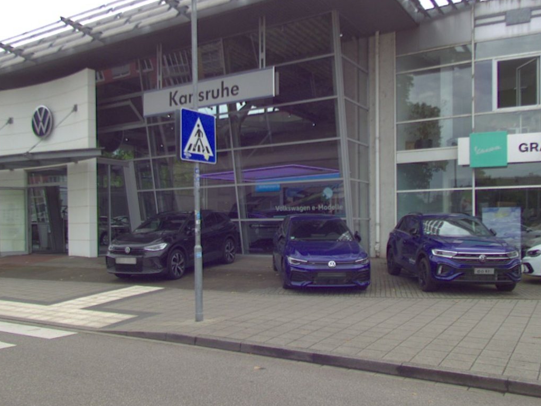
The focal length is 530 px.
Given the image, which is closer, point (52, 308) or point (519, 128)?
point (52, 308)

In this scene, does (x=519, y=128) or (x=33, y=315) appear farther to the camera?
(x=519, y=128)

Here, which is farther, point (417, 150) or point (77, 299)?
point (417, 150)

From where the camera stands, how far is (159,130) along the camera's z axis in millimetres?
20113

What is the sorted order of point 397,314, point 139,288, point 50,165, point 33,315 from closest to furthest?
point 397,314, point 33,315, point 139,288, point 50,165

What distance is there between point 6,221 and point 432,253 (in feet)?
51.9

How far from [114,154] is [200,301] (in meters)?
12.7

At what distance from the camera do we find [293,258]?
10.5m

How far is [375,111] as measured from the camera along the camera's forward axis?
16.1 meters

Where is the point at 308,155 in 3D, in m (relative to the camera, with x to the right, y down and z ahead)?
(2.68, -3.31, 38.18)

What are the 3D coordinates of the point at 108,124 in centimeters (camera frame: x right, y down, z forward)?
(-646, -303, 2081)

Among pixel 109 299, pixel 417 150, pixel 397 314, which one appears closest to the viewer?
pixel 397 314

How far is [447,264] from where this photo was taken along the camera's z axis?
10.1 meters

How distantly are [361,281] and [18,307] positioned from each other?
262 inches

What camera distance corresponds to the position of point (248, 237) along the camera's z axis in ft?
56.7

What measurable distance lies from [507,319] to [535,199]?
68.6ft

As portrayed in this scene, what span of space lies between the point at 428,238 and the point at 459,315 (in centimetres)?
306

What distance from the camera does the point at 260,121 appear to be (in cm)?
3249

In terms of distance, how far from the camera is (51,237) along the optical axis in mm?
21370

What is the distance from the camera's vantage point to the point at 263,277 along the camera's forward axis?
41.1 feet

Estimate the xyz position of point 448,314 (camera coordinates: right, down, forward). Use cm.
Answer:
(267, 163, 803)

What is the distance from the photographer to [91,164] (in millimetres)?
17181

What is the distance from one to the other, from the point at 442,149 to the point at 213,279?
7582 mm
